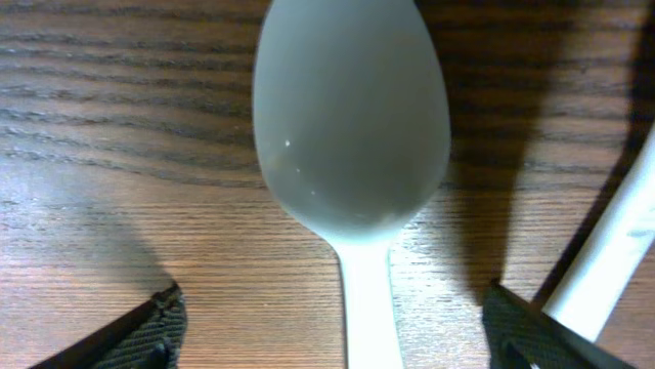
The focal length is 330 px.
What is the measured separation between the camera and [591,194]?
0.238ft

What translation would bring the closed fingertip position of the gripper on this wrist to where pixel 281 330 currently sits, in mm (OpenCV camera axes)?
(-13, 12, 11)

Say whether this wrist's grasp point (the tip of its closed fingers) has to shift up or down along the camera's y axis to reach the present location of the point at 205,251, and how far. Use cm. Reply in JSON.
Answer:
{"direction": "up", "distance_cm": 1.8}

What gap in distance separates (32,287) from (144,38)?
0.085 meters

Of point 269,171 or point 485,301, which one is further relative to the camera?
point 485,301

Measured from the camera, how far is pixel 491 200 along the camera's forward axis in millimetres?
73

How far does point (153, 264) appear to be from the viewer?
87mm

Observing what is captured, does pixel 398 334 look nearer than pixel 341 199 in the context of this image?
No

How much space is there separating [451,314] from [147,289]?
89mm

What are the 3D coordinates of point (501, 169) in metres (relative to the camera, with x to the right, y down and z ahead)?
(0.037, -0.003, 0.068)

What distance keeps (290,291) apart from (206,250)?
0.026m

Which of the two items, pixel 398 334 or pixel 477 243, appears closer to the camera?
pixel 477 243

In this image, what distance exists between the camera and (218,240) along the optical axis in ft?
0.266

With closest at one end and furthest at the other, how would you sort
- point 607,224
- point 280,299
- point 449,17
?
point 449,17 < point 607,224 < point 280,299

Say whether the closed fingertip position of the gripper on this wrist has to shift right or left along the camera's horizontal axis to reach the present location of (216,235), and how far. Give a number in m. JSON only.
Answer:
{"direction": "left", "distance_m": 0.026}

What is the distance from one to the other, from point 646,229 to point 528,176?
0.098ft

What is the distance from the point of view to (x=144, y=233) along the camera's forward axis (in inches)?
3.15

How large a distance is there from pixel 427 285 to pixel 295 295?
37 mm

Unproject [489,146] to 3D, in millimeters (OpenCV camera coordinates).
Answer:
(32, -7, 65)

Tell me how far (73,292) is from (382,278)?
88 millimetres

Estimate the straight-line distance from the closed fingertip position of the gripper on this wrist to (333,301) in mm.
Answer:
3

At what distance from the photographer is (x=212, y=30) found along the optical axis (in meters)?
0.053

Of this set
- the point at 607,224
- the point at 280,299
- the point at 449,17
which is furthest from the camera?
the point at 280,299

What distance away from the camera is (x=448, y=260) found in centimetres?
8.5

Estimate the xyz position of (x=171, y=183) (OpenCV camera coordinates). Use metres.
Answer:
(-0.033, 0.000, 0.071)

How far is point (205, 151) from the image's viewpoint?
66 mm

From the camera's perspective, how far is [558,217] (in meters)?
0.077
